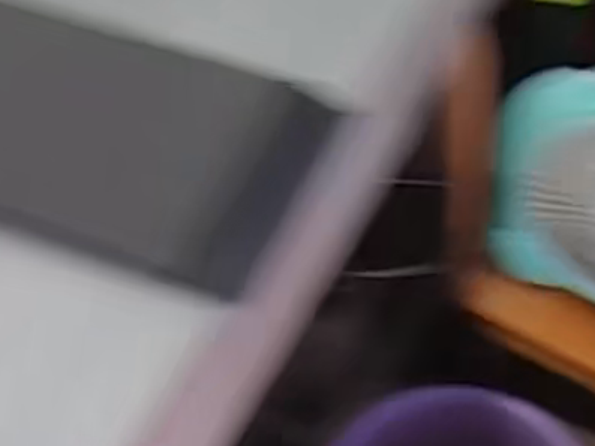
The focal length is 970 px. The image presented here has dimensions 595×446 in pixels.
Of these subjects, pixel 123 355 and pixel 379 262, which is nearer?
pixel 123 355

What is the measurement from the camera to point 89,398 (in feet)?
1.603

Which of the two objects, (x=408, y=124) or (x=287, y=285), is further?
(x=408, y=124)

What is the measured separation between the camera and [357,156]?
62.6 cm

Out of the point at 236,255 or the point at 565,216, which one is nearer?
the point at 236,255

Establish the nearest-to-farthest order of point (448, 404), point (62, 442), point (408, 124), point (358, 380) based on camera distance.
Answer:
point (62, 442) → point (408, 124) → point (448, 404) → point (358, 380)

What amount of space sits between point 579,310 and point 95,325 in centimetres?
46.7

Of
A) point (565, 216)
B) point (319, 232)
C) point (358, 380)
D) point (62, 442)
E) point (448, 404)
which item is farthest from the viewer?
point (358, 380)

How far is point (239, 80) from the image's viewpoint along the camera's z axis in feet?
1.916

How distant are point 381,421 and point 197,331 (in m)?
0.474

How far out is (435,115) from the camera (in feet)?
2.396

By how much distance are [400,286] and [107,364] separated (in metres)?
0.577

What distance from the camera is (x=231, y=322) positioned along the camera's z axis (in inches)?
21.00

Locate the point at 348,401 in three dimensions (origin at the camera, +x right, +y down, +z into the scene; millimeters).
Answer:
(56, 196, 1059)

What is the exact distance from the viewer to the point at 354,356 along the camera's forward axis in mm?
1048

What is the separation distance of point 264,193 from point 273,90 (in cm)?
6.6

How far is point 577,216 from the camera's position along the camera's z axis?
0.783 meters

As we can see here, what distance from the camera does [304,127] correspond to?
0.570 metres

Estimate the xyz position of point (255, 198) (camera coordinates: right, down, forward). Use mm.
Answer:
(-23, -14, 548)

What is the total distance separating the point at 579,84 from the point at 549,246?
0.476 feet

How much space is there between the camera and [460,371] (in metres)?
1.108

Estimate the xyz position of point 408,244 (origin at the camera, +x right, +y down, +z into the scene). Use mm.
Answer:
(122, 24, 1061)

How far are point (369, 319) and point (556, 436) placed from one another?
23.7 cm
